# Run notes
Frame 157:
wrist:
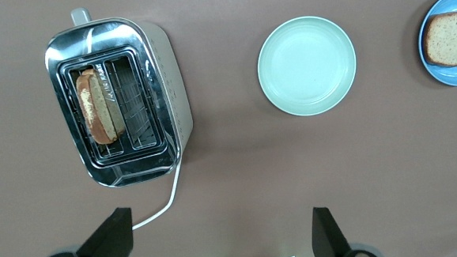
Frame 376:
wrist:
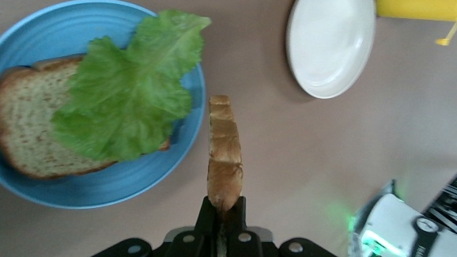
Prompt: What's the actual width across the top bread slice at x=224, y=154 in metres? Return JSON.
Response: {"result_m": 0.016}

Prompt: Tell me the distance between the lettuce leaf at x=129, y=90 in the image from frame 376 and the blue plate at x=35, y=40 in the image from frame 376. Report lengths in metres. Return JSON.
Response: {"result_m": 0.084}

